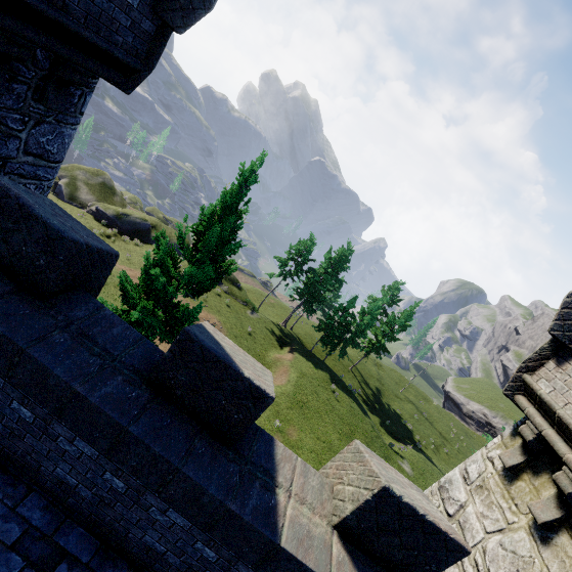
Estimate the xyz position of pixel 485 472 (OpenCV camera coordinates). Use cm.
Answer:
(365, 342, 598)

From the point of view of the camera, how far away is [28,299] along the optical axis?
3977mm

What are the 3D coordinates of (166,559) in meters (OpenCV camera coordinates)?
(-1.44, 3.30, 3.93)

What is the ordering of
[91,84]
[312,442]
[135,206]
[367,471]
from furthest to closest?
1. [135,206]
2. [312,442]
3. [91,84]
4. [367,471]

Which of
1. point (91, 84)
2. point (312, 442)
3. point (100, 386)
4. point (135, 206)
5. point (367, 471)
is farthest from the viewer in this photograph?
point (135, 206)

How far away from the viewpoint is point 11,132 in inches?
205

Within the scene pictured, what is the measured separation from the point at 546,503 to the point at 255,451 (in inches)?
168

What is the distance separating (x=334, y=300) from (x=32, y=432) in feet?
194

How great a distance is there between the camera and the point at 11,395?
12.1 feet

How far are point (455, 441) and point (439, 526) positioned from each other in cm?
5477

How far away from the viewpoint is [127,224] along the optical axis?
4072 cm

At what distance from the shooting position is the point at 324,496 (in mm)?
4467

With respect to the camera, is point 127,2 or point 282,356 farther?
point 282,356

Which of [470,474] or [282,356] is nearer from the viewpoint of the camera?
[470,474]

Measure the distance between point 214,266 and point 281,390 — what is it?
2077 cm

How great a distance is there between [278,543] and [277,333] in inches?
1422

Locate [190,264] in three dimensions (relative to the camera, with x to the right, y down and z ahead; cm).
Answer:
(-281, -62, 965)

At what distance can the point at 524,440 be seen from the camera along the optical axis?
17.7 ft

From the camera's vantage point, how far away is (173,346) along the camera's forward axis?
388 cm

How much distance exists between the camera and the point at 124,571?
3922mm

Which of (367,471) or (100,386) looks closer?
(100,386)

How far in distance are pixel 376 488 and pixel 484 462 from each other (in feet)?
11.7

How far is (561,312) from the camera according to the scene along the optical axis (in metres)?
5.70
